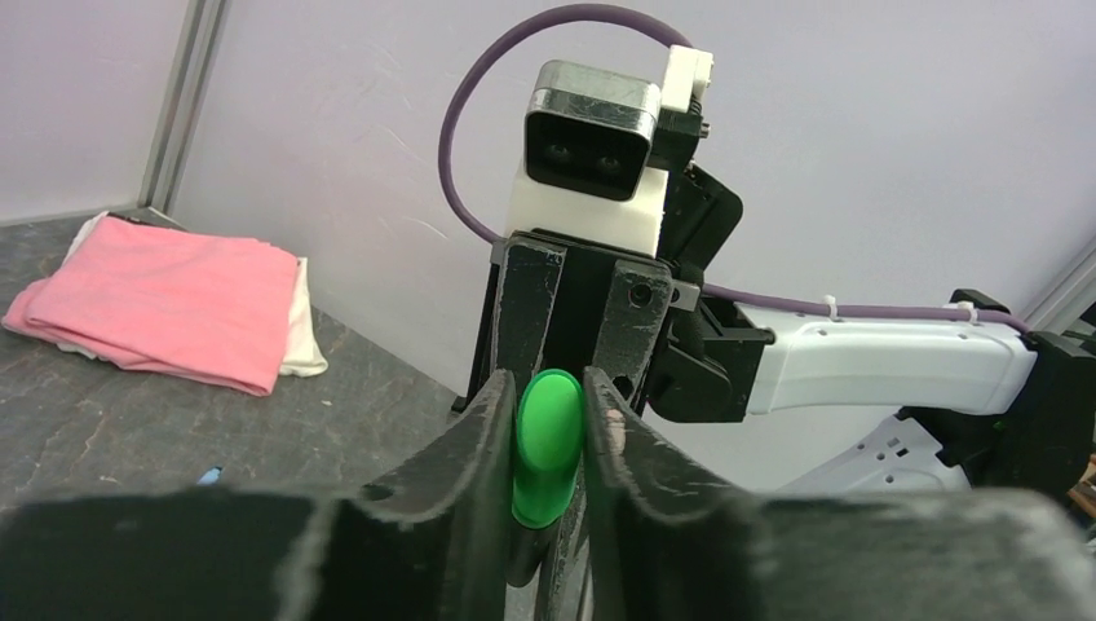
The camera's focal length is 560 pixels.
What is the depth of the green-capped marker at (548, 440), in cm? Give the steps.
Real span ≈ 3.4 cm
Endpoints: (544, 526), (552, 370)
Span in the image = √((552 - 544)² + (526 - 370)²) = 156 px
Depth = focal length · real span / span in the image = 560 · 3.4 / 156 = 12.2 cm
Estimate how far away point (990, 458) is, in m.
0.362
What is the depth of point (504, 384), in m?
0.127
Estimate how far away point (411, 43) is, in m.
0.655
